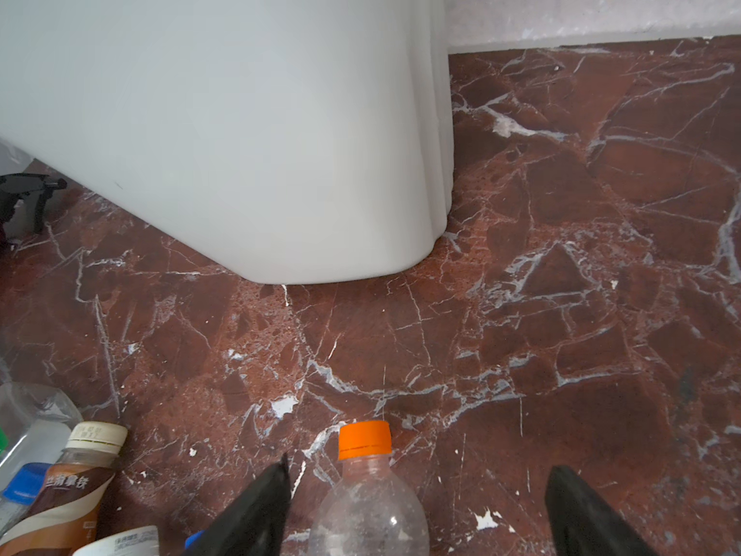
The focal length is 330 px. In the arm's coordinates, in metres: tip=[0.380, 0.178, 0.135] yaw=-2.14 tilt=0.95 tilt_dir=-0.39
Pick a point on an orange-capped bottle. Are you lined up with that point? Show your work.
Orange-capped bottle: pixel (368, 522)
Spot straight below the gripper: (457, 471)
Gap right in the picture ≈ -0.038 m
Gap up in the picture ≈ -0.020 m
Picture right, in the arm's axes = (cos(yaw), sin(yaw)) = (cos(-2.14), sin(-2.14)) = (-0.539, -0.842)
Picture up, in the arm's axes = (-sin(yaw), cos(yaw)) = (0.842, -0.539)
Move = gap right · picture right + gap up · picture up = -0.038 · (-0.539, -0.842) + (-0.020) · (0.842, -0.539) = (0.004, 0.043) m
New position = tip + move = (0.380, 0.178) + (0.004, 0.043) = (0.384, 0.221) m
Distance to move = √(0.004² + 0.043²) = 0.043 m
Lined up (within 0.02 m)? 0.043 ≥ 0.02, so no
